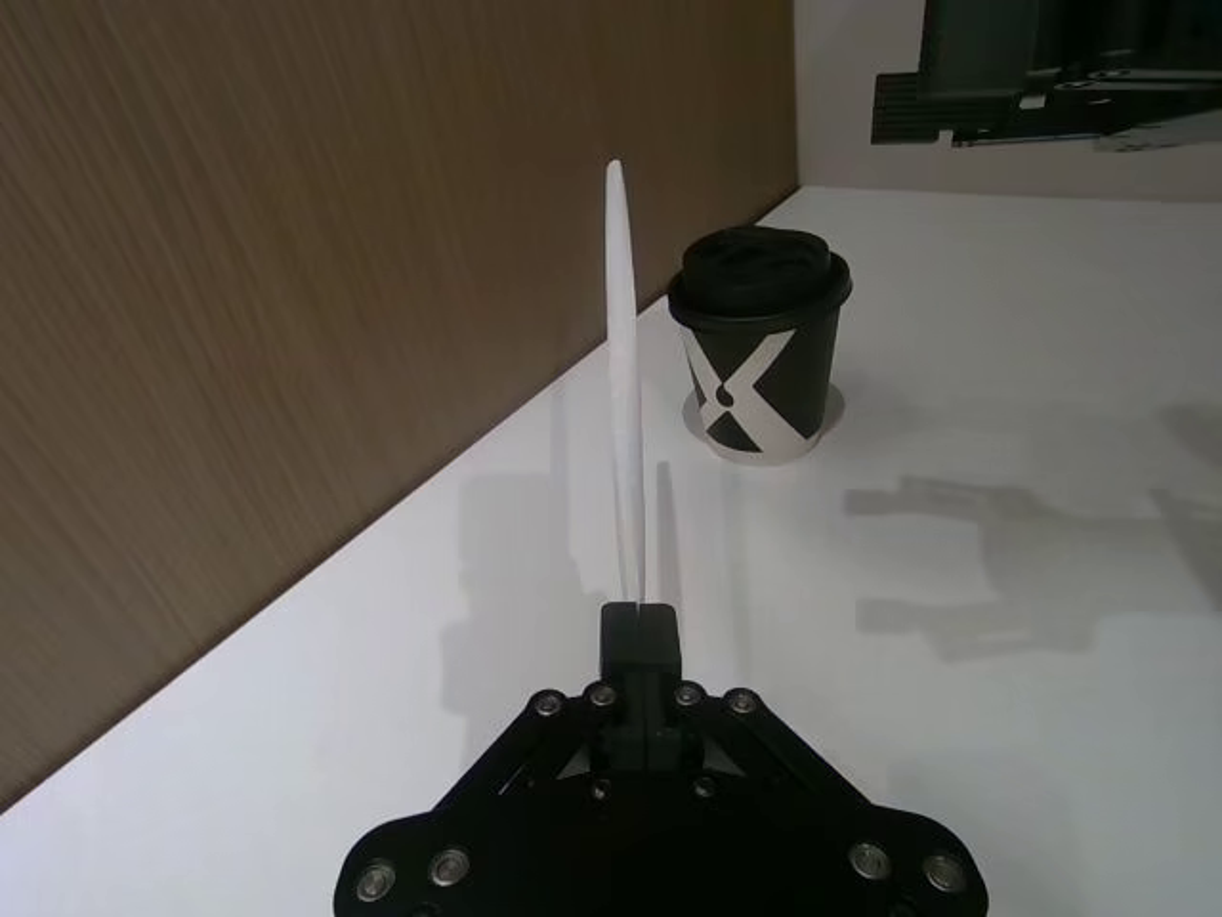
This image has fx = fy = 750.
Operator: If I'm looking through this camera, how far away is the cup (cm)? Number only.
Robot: 34.8
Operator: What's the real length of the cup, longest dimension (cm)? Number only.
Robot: 12.3
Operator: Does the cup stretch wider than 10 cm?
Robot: No
